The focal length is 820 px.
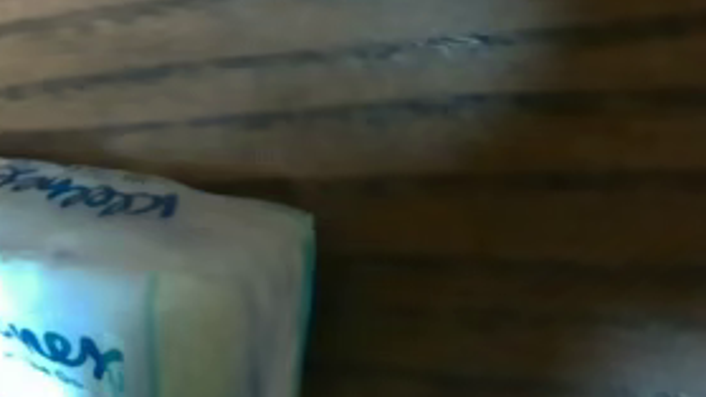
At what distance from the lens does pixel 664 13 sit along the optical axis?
0.253 ft

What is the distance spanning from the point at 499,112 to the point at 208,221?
1.20 inches

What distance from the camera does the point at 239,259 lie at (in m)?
0.076

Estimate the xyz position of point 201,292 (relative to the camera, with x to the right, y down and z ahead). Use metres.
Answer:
(-0.014, 0.009, 0.074)

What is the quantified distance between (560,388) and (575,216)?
0.065 feet

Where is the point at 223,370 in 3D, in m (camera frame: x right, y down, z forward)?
(-0.012, 0.016, 0.076)

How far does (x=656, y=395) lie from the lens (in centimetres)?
9.0

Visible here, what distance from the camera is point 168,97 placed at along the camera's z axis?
90mm

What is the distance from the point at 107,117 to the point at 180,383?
3.5 cm

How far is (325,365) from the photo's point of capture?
0.098 m

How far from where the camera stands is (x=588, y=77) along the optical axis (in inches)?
3.17

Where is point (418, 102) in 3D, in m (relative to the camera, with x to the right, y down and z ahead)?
(0.006, -0.010, 0.085)

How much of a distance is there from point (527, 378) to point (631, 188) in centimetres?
2.4

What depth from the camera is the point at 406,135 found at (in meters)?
0.086

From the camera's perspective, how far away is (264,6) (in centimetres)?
8.4

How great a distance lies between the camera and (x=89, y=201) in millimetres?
84
